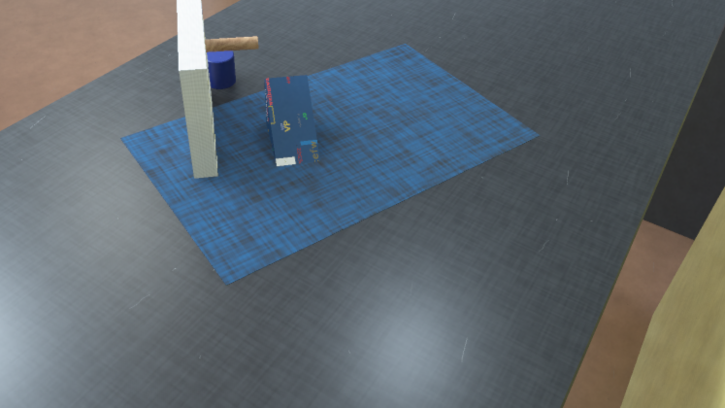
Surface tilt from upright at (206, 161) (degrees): 0°
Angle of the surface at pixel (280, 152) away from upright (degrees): 53°
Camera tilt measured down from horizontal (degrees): 43°
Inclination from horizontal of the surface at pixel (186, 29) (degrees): 0°
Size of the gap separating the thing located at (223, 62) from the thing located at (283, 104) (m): 0.091 m
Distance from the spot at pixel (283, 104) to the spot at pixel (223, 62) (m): 0.124 m
